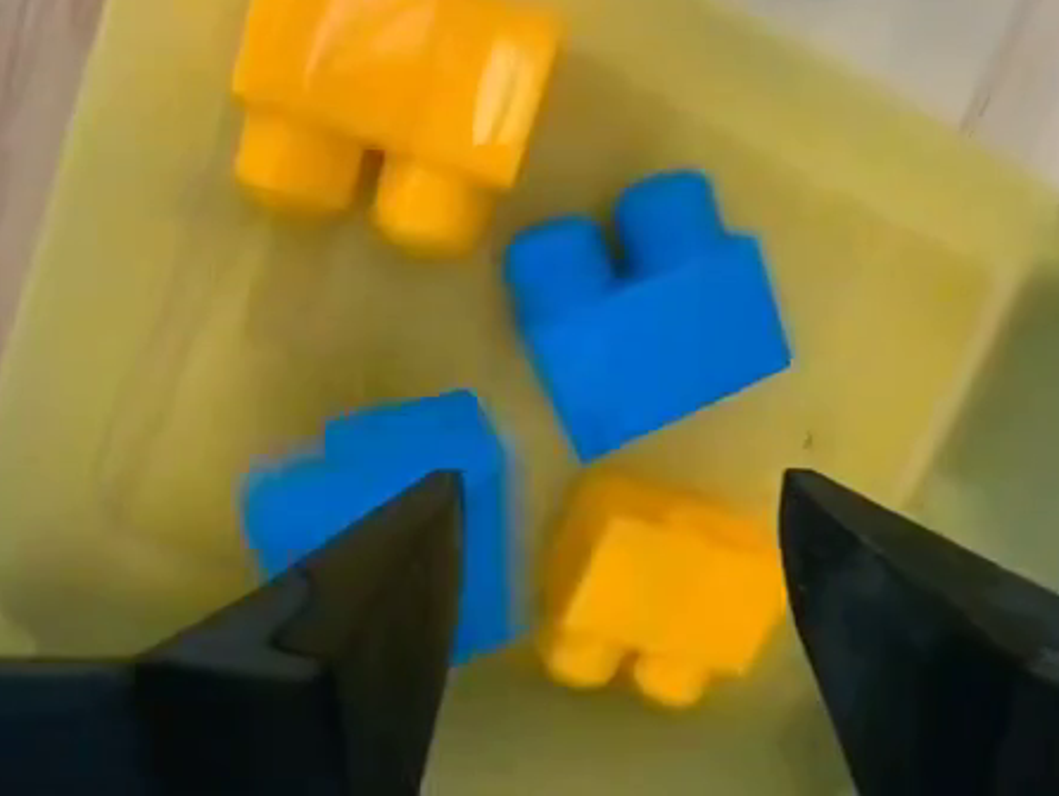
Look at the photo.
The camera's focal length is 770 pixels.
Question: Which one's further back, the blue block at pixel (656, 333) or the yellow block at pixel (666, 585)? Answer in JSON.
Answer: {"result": "yellow block"}

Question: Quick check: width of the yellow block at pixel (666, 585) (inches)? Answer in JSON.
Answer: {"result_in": 2.9}

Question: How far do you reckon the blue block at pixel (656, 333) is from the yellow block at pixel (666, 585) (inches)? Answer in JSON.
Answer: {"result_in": 3.2}

